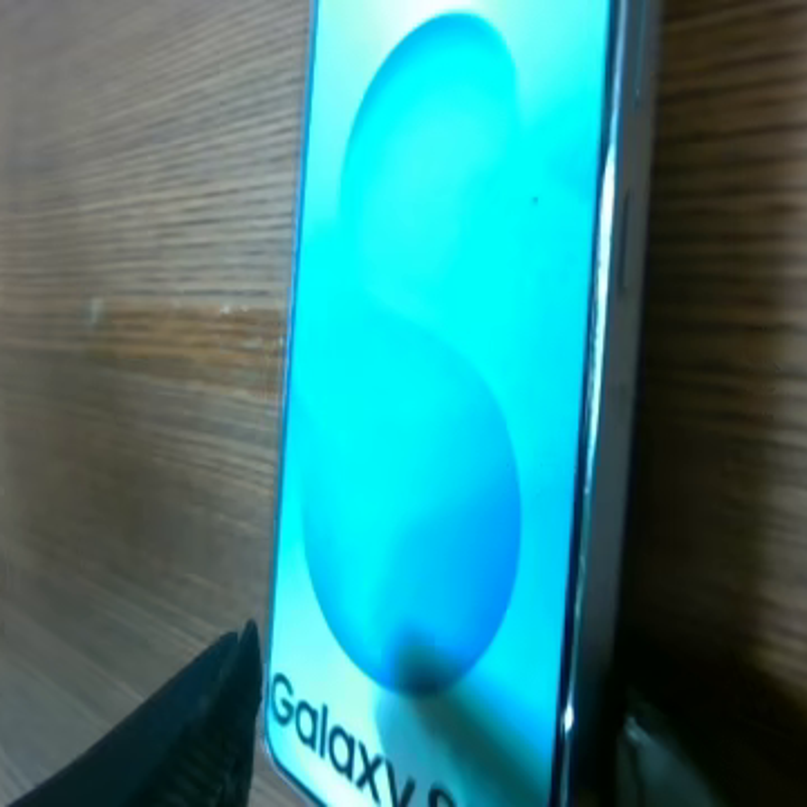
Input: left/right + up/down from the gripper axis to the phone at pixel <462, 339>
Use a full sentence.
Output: In gripper coordinates, pointing the fingers straight at the phone at pixel <462, 339> calls for a shift of 0.5 cm to the right and 3.9 cm up.
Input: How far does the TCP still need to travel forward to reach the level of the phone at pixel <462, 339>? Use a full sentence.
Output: Depth-wise, along the approach, the phone at pixel <462, 339> lies in front of the fingers by 1.7 cm.
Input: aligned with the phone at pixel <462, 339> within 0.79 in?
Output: Nope.
